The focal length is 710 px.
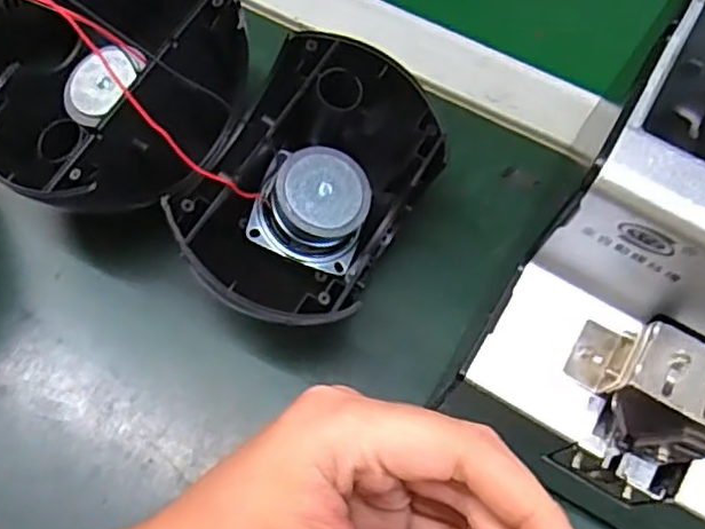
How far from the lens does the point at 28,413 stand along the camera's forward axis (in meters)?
0.312

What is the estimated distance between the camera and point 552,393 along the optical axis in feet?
0.850

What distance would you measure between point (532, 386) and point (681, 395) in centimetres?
4.8

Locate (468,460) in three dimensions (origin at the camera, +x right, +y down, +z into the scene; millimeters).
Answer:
(30, 52, 185)

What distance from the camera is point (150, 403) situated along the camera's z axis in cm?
32.0

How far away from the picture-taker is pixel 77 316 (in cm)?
33.2

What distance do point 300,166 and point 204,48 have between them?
0.067 m

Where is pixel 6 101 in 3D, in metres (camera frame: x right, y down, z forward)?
(-0.156, -0.073, 0.315)

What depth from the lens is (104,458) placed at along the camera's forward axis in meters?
0.307

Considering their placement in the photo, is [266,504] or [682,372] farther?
[682,372]

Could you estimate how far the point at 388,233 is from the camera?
339 mm

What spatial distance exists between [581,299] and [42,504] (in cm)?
24.2

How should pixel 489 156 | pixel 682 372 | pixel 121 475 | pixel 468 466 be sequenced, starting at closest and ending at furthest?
pixel 468 466, pixel 682 372, pixel 121 475, pixel 489 156

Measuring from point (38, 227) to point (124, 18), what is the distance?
0.109 meters

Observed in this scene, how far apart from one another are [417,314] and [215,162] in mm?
123

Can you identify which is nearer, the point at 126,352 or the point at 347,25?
the point at 126,352

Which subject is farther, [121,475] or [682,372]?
[121,475]

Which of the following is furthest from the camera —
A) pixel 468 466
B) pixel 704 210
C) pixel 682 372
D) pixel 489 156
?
pixel 489 156

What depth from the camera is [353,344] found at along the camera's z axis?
34.3cm

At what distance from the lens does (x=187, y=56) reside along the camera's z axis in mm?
312

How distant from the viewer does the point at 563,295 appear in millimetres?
272

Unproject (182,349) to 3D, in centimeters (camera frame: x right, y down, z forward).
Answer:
(-8.1, 4.1, 33.0)

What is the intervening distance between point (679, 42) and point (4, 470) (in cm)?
31.4
